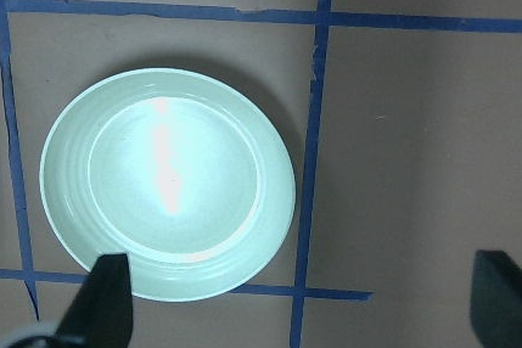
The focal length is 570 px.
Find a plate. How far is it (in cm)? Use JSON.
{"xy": [167, 169], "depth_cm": 45.0}
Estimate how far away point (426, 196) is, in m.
0.455
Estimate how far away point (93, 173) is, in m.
0.453
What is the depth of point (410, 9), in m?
0.406
